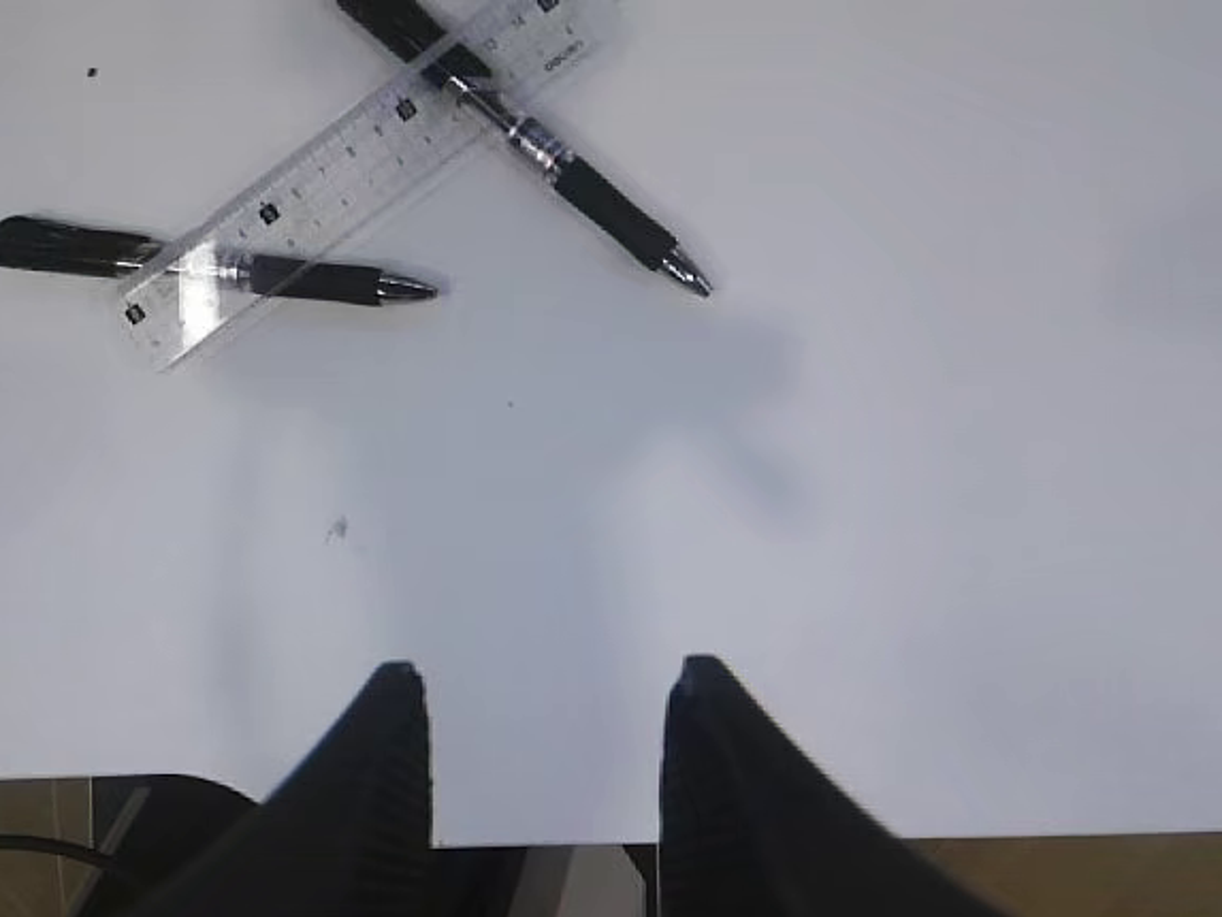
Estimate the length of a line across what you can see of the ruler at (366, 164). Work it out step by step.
True size ≈ 2.9 cm
Endpoints: (335, 122), (397, 204)
Apparent size = √((397 - 335)² + (204 - 122)²) = 103 px
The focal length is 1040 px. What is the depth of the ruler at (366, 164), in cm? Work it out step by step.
Distance from the camera = focal length · true size / apparent size = 1040 · 2.9 / 103 = 29.3 cm
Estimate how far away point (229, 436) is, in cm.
31.9
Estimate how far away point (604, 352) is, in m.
0.304
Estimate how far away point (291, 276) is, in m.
0.305
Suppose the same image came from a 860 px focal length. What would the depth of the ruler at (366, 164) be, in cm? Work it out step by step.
Distance from the camera = focal length · true size / apparent size = 860 · 2.9 / 103 = 24.2 cm
